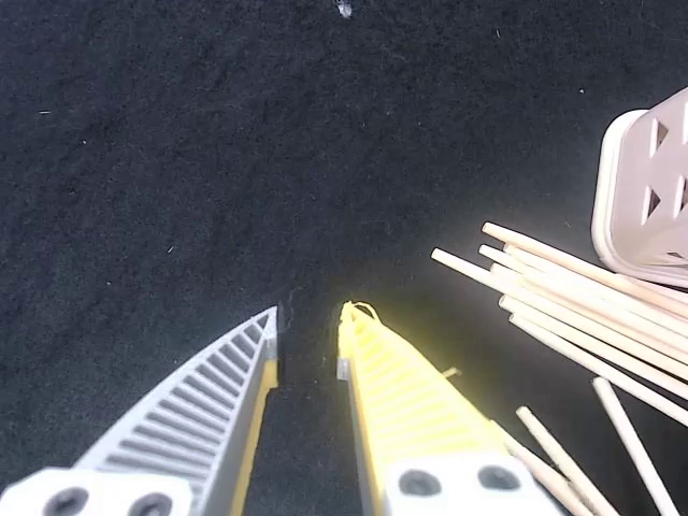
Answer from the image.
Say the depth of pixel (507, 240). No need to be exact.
Approx. 0.20m

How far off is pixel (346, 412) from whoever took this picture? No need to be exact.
Approx. 0.20m

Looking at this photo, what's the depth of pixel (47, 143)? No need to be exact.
Approx. 0.20m

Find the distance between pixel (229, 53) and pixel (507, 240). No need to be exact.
Approx. 0.14m

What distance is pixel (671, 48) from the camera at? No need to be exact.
Approx. 0.22m

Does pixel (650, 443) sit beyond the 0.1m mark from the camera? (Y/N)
Y

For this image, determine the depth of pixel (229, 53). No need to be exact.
Approx. 0.20m

